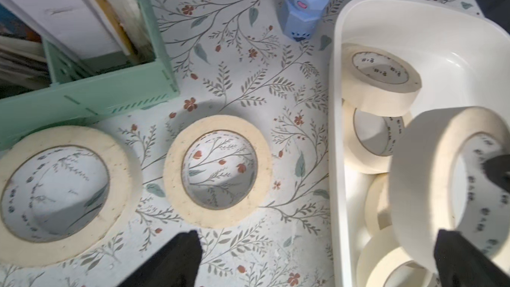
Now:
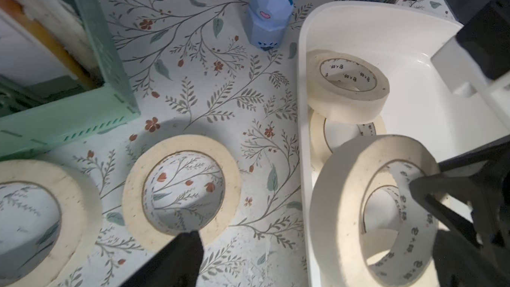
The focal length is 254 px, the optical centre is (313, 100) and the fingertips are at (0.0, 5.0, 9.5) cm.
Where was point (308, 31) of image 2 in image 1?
[344, 22]
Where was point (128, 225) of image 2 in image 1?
[168, 196]
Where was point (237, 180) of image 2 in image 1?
[269, 162]
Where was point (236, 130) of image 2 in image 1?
[267, 116]
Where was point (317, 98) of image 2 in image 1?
[349, 88]
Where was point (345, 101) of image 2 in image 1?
[378, 92]
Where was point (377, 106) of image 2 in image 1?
[409, 100]
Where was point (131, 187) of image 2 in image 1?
[172, 159]
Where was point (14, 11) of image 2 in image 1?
out of view
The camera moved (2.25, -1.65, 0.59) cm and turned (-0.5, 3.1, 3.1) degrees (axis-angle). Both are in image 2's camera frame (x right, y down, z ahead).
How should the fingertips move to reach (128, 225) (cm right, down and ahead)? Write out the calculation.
Match in image 1: (168, 196)
Lens distortion: small
Corrected for the turn = (168, 196) rotated by (0.5, -3.1, -3.1) degrees = (155, 205)
Shift in x = 155 - 128 = 27 px
Pixels from centre = 155 - 313 = -158 px
Depth = (focal length * move right - pixels from centre * move ahead) / shift = (254 * 2.25 - (-158) * 0.59) / 27 = (571.5 - (-93.22)) / 27 = 664.72 / 27 = 24.6 cm
Right of the camera ≈ -18.0 cm
Down from the camera ≈ 11.4 cm
From the fingertips = (right, down, depth) - fingertips = (-18.0, 11.4, 24.6) - (0.0, 5.0, 9.5) = (-18.0, 6.4, 15.1) cm
Between the fingers? no
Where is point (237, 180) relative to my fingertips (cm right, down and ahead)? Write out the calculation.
Match in image 1: (269, 162)
Lens distortion: small
Corrected for the turn = (269, 162) rotated by (0.5, -3.1, -3.1) degrees = (258, 163)
Shift in x = 258 - 237 = 21 px
Pixels from centre = 258 - 313 = -55 px
Depth = (focal length * move right - pixels from centre * move ahead) / shift = (254 * 2.25 - (-55) * 0.59) / 21 = (571.5 - (-32.45)) / 21 = 603.95 / 21 = 28.8 cm
Right of the camera ≈ -8.6 cm
Down from the camera ≈ 8.5 cm
From the fingertips = (right, down, depth) - fingertips = (-8.6, 8.5, 28.8) - (0.0, 5.0, 9.5) = (-8.6, 3.5, 19.3) cm
Between the fingers? no
